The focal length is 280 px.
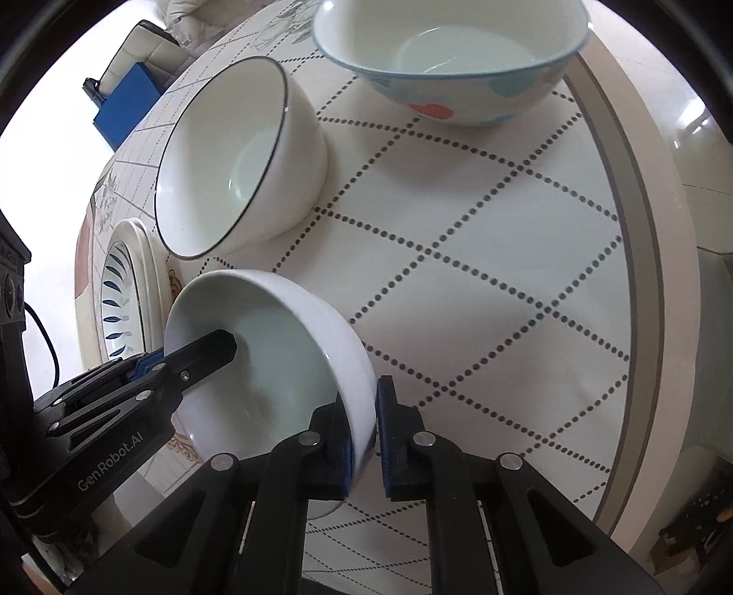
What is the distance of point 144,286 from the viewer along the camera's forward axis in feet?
0.561

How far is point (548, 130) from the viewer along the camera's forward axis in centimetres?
9.4

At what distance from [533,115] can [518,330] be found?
10.8cm

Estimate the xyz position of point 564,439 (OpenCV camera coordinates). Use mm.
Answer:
(101, 65, 106)

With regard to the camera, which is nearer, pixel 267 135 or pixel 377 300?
pixel 377 300

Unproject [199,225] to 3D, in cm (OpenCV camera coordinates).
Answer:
(-10.0, -5.2, 14.6)

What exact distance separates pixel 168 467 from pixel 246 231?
406 mm

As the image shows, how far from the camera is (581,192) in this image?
0.093 meters

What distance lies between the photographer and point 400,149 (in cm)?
12.7

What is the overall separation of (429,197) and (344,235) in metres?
0.048

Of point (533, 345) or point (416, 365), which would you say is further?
point (416, 365)

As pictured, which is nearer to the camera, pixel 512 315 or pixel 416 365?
pixel 512 315

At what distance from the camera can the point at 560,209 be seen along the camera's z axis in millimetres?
99

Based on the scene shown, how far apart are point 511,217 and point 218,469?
144 mm

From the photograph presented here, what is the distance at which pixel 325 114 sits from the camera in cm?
14.1

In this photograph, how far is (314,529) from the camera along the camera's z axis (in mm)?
182

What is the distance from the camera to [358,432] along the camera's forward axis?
0.086 m
